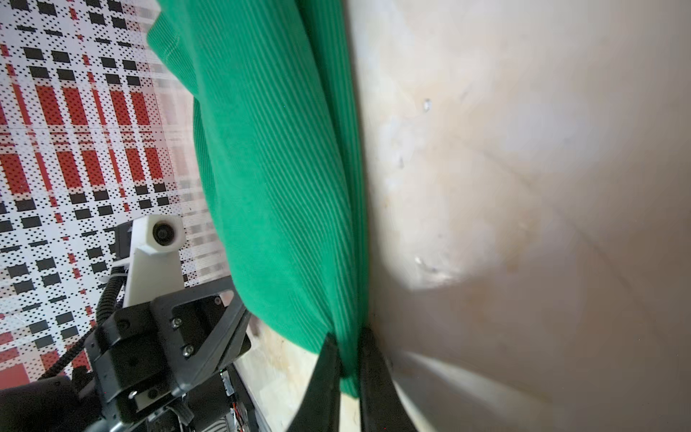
<question>In this picture, how far from the camera is point column 167, row 57?
(A) 21 centimeters (B) 14 centimeters (C) 9 centimeters</question>
<answer>(B)</answer>
<question>Calculate the distance from point column 299, row 21 to point column 209, row 72.
(A) 5 centimeters (B) 8 centimeters (C) 2 centimeters (D) 3 centimeters</question>
<answer>(A)</answer>
<question>Of the two, point column 279, row 339 and point column 512, row 363, which is closest to the camera?
(A) point column 512, row 363 (B) point column 279, row 339</question>
<answer>(A)</answer>
